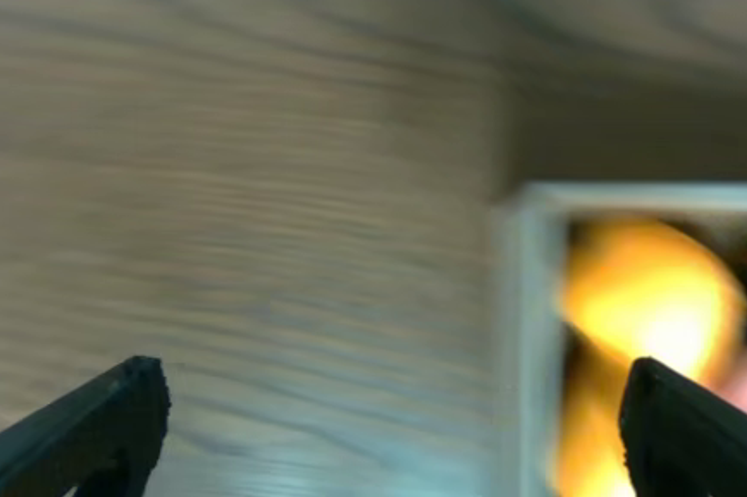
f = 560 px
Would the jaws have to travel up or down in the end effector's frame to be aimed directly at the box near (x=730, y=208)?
It's down in the gripper's frame.

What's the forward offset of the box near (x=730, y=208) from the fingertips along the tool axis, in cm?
Roughly 17.6cm.

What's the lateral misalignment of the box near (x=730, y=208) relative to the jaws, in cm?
Best guess: 17.4cm to the right.

